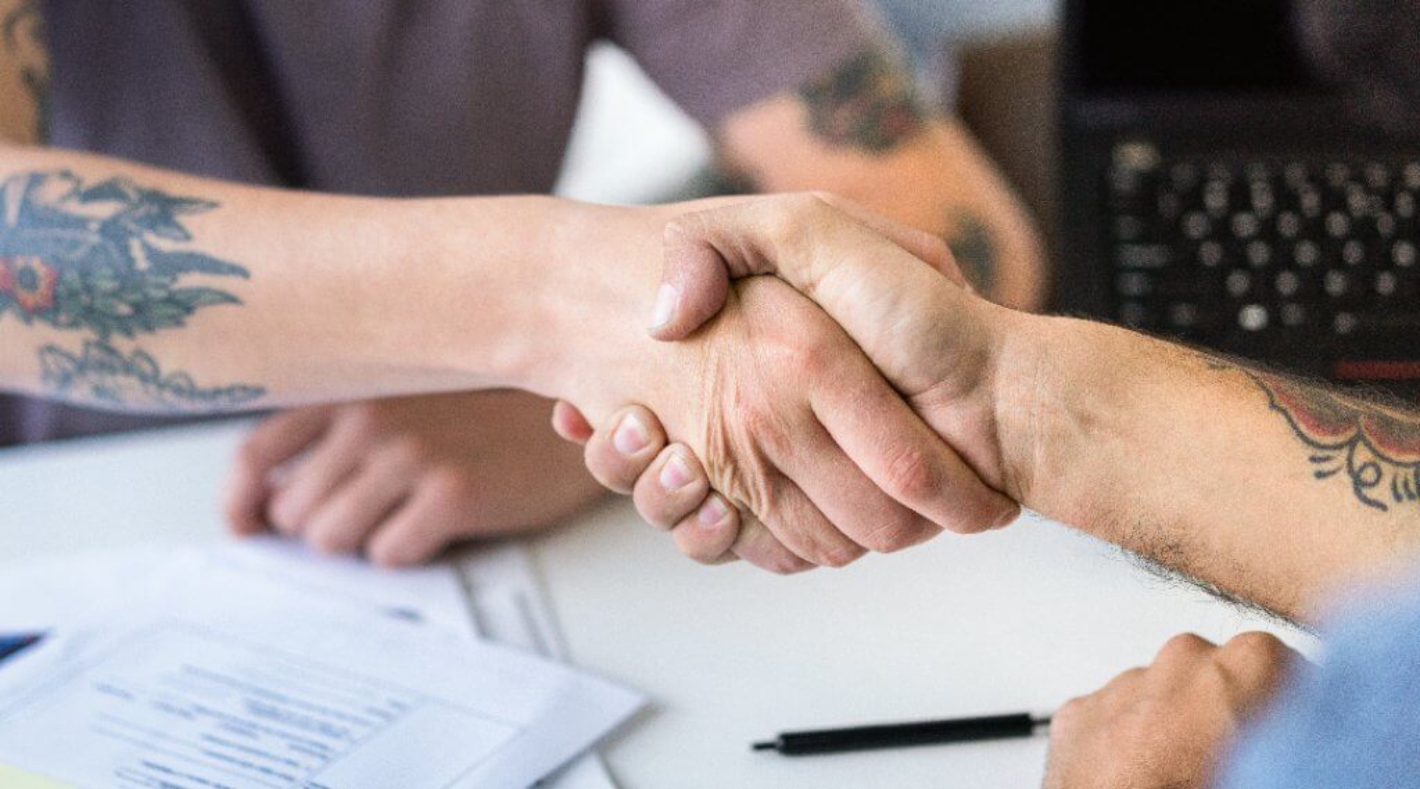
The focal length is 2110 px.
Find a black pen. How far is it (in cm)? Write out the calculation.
Location: (906, 735)
Edge pixels: (753, 746), (1049, 724)
Size in the image = sqrt((1049 - 753)**2 + (746 - 724)**2) = 297 px
True size ~ 12.0 cm
Depth = focal length * true size / size in the image = 2110 * 12.0 / 297 = 85.3 cm
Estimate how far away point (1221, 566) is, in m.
0.845
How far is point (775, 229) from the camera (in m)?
0.895
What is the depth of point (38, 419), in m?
1.257
